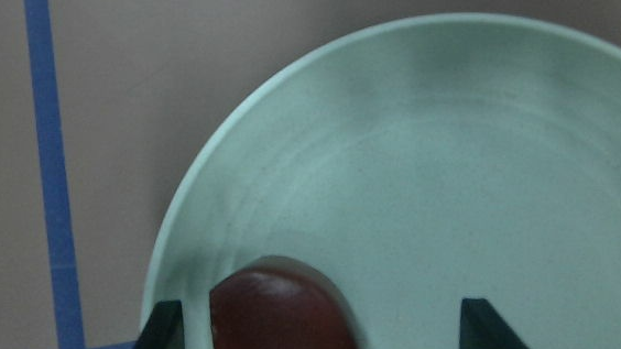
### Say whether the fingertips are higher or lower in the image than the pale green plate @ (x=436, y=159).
Lower.

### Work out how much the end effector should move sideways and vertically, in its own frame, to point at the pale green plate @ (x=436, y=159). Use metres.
Right by 0.042 m, then up by 0.047 m.

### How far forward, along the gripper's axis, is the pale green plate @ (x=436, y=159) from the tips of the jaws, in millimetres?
About 21 mm.

